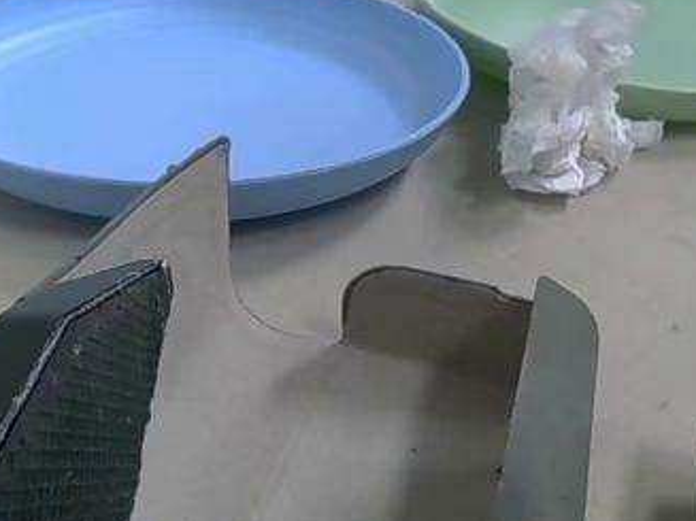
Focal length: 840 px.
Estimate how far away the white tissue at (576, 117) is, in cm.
28.3
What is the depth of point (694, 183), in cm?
30.4
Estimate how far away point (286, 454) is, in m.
0.178
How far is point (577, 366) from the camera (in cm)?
17.0
